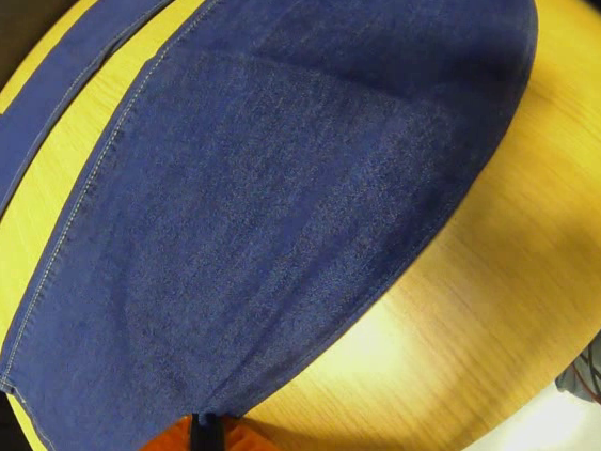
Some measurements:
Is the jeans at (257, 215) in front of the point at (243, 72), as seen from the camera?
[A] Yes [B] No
A
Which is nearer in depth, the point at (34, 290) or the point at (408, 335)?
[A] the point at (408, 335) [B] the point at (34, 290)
A
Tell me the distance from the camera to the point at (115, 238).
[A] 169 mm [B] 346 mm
A
